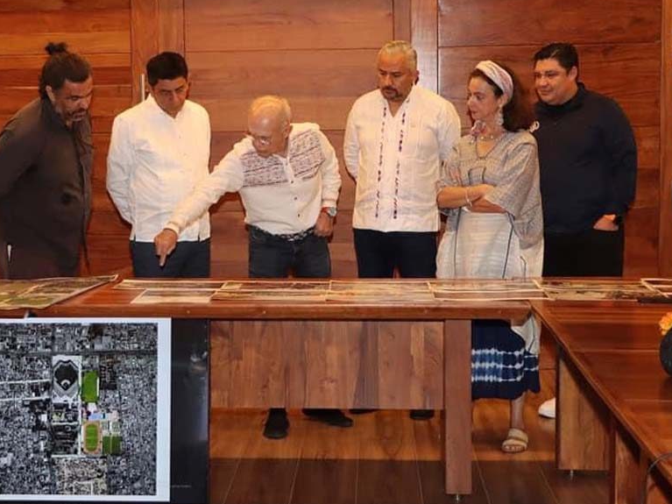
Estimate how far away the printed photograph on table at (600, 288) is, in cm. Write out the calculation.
Endpoints: (542, 290), (657, 291)
Physical size: about 36.7 cm
Apparent size = sqrt((657 - 542)^2 + (291 - 290)^2) = 115 px
Focal length: about 1090 px
Depth = focal length * physical size / apparent size = 1090 * 36.7 / 115 = 347.9 cm
